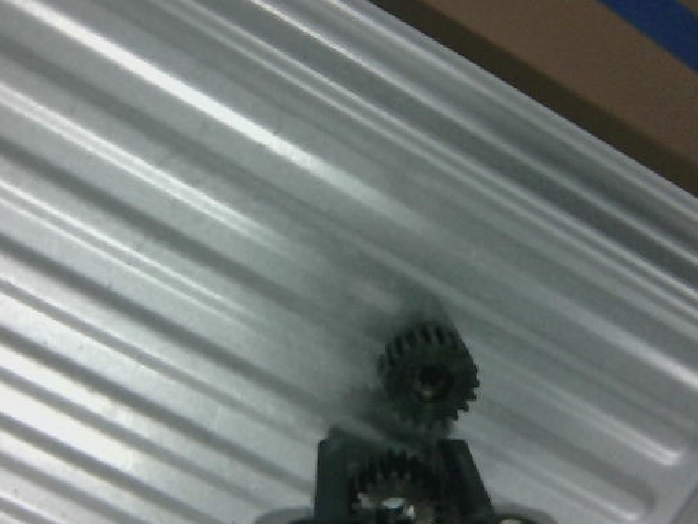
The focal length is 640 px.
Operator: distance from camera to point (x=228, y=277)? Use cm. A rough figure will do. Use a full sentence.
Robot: From where the picture was taken, point (x=228, y=277) is about 15 centimetres away.
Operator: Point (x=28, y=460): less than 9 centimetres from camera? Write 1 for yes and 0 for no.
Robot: 0
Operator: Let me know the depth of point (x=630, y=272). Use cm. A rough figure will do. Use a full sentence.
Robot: The distance from the camera to point (x=630, y=272) is 15 centimetres.
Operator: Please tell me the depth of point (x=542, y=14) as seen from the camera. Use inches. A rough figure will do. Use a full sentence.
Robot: Point (x=542, y=14) has a depth from the camera of 6 inches.
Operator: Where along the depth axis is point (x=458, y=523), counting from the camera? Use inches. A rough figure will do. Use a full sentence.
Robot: From the lens, point (x=458, y=523) is about 5 inches away.
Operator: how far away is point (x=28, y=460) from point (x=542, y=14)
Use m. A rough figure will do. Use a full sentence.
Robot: Point (x=28, y=460) lies at a distance from point (x=542, y=14) of about 0.16 metres.
